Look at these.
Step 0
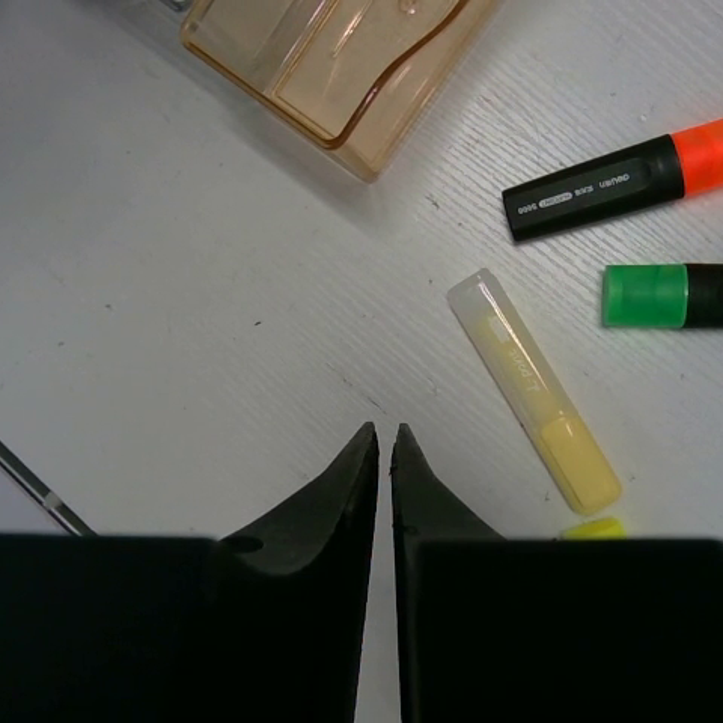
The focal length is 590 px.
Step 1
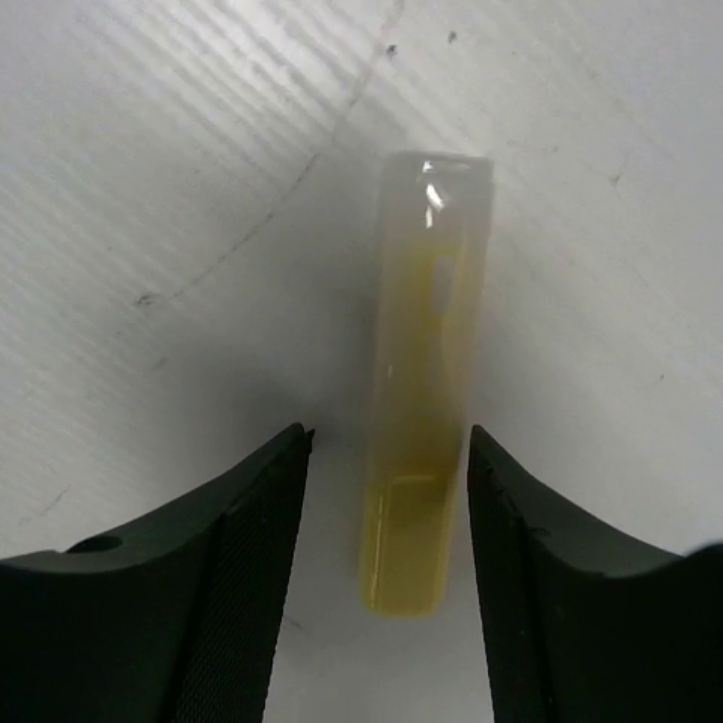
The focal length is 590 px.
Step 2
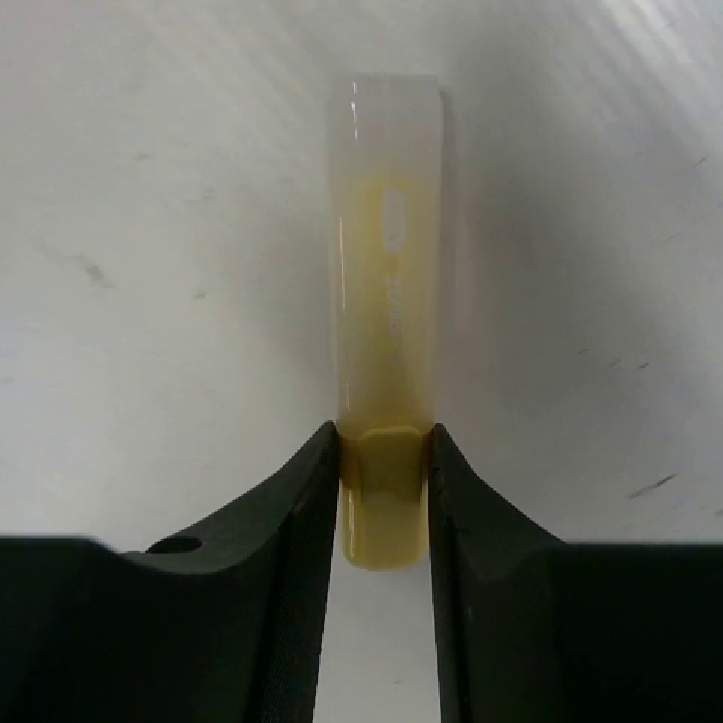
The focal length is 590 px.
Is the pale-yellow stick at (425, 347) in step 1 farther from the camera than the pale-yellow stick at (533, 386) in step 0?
No.
